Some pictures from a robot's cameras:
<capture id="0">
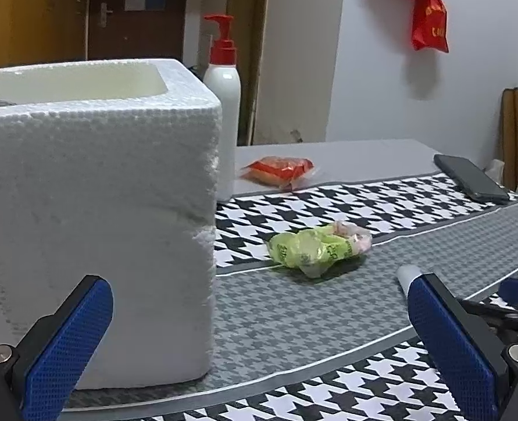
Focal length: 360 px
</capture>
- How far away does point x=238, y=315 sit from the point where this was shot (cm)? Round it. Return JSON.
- {"result_cm": 25}
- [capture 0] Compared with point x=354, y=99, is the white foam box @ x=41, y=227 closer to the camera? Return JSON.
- {"result": true}
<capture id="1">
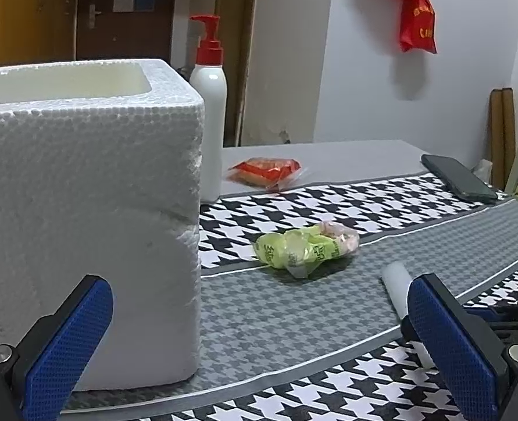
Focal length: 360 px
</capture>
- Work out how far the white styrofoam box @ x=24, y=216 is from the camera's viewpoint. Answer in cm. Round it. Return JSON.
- {"result_cm": 11}
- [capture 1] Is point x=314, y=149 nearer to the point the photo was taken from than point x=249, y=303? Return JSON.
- {"result": false}
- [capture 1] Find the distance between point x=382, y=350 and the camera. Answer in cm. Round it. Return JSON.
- {"result_cm": 23}
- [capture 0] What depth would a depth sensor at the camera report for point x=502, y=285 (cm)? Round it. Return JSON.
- {"result_cm": 22}
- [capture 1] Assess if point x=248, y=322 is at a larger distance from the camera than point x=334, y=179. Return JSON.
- {"result": false}
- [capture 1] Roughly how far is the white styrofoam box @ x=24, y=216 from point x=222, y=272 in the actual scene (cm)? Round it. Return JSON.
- {"result_cm": 19}
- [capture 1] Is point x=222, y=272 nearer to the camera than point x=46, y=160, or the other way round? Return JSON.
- {"result": "point x=46, y=160"}
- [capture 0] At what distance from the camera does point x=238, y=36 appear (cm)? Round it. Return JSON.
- {"result_cm": 258}
